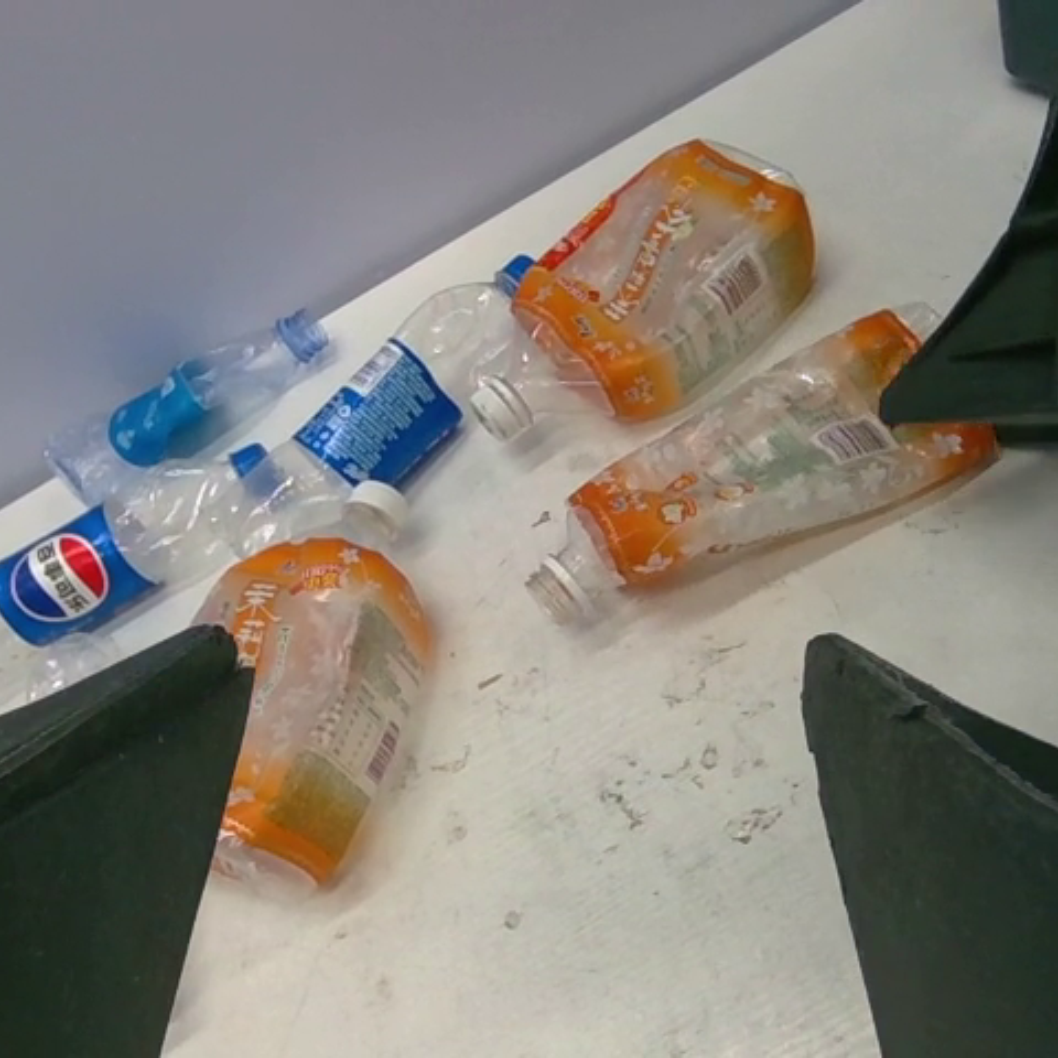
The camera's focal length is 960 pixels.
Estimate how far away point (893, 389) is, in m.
0.35
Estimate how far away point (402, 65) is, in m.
0.59
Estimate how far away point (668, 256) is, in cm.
48.1
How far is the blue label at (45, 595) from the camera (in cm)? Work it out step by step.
Actual size ≈ 7.3 cm
Edges: (5, 618), (120, 553)
Size in pixels = √((120 − 5)² + (618 − 553)²) = 132 px
Depth = focal length × actual size / size in pixels = 960 × 7.3 / 132 = 53.1 cm
